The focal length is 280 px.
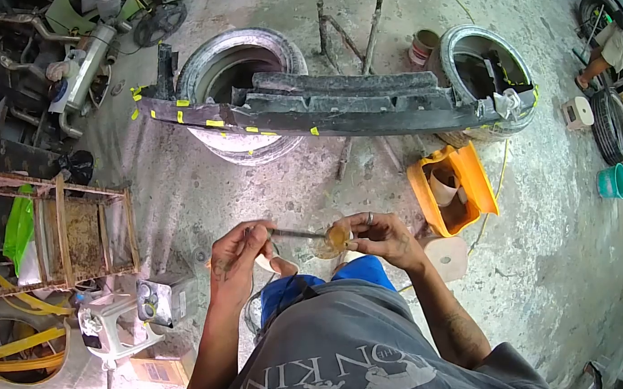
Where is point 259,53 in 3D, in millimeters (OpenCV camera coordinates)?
(-263, -747, 1305)

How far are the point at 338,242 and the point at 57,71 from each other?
86.39 inches

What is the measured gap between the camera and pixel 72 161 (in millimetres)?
1471

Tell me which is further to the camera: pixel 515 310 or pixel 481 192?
pixel 515 310

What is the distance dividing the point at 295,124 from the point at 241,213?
83.1 cm

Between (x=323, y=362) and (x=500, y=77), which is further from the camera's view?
(x=500, y=77)

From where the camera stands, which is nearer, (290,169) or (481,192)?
(481,192)

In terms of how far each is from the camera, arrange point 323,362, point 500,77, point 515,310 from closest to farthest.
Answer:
point 323,362, point 500,77, point 515,310

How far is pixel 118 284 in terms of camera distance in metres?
1.533

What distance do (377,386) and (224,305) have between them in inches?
8.83

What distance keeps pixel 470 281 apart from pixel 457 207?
463 mm

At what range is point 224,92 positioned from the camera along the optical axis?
163.5 centimetres

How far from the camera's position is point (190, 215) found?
1503 mm

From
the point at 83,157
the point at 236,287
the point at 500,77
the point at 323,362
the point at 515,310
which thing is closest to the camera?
the point at 323,362

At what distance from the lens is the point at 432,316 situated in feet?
1.272

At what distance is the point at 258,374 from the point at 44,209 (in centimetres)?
167.0

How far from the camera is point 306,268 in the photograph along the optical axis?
1431 millimetres

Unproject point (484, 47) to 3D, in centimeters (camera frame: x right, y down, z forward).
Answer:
(107.2, -90.5, 127.1)

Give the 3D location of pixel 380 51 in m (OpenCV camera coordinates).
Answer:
(0.459, -0.921, 1.582)

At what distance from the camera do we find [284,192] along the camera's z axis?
4.874ft

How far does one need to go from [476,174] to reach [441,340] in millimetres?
984

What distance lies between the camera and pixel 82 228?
1.310 metres

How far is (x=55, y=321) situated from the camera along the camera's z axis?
1.258 m
